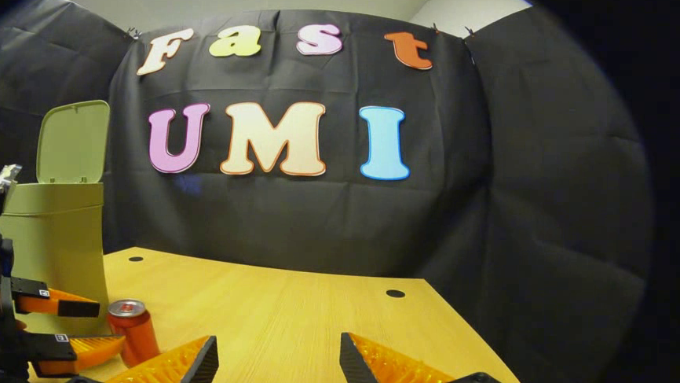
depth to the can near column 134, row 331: 17.0 cm
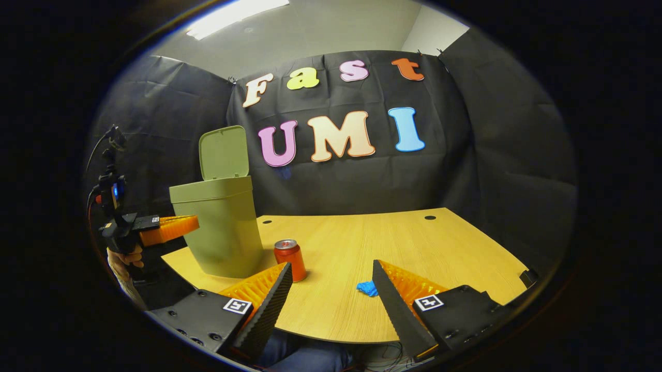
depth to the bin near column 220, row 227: 31.5 cm
